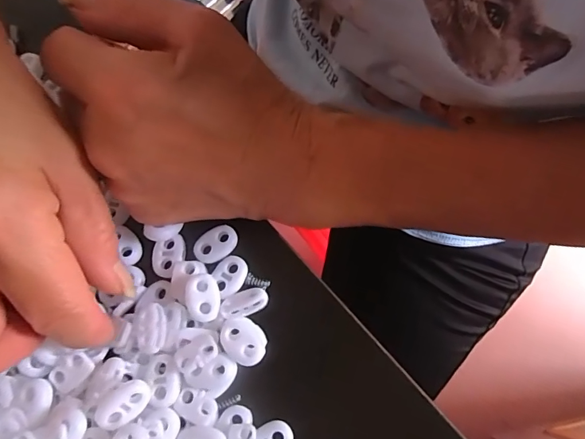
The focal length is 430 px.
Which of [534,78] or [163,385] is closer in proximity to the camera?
[534,78]

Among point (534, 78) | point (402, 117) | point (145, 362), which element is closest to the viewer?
point (534, 78)

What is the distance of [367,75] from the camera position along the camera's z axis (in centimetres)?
27.0

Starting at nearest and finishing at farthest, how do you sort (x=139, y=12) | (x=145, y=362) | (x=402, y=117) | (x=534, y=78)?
(x=534, y=78)
(x=139, y=12)
(x=145, y=362)
(x=402, y=117)

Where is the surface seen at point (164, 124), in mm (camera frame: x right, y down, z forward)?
(-48, -36, 168)

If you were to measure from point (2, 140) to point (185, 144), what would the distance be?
0.191 ft

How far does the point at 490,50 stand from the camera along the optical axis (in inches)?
6.42

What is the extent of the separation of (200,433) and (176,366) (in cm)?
3.0

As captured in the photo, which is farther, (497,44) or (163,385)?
(163,385)

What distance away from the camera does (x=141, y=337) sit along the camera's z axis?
0.662 ft

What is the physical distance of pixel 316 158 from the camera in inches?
7.47

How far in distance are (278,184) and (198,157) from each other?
0.036m

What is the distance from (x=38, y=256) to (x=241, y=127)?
86 mm

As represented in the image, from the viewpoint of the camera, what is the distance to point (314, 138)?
187 mm

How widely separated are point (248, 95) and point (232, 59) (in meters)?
0.015

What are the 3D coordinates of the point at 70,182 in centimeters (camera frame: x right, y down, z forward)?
(-8.4, -1.4, 17.4)

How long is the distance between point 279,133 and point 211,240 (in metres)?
0.068

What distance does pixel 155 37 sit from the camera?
179mm

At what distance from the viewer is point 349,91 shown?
289mm

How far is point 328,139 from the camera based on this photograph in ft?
0.616

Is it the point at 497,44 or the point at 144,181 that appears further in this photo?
the point at 144,181

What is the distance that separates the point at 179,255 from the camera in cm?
22.0

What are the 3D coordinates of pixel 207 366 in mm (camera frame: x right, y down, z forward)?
(-37, 65, 194)
